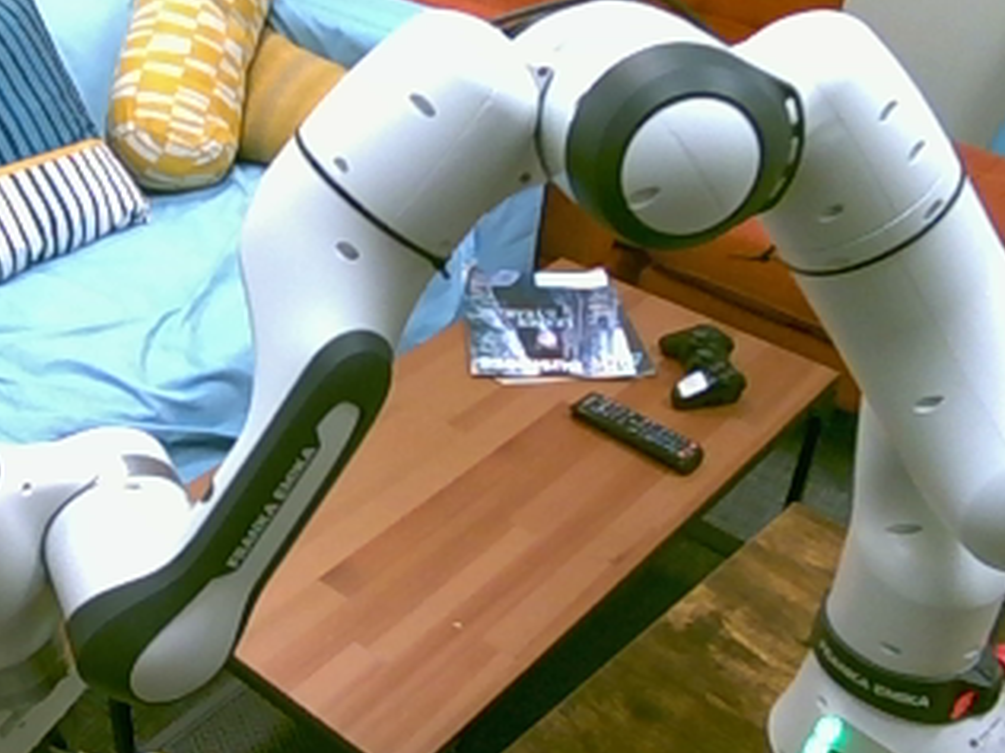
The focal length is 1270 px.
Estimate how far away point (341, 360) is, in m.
0.663
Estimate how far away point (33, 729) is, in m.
0.861
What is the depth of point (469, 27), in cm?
65.1
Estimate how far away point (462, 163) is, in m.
0.656
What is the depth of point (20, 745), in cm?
85.4
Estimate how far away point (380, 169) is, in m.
0.654
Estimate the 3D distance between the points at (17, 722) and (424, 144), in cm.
47.2
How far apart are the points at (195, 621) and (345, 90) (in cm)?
29.8
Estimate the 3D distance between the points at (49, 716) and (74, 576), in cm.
19.9
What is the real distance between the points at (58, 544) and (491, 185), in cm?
32.1
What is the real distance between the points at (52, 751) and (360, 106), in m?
0.523
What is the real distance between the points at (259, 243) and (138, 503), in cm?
16.9
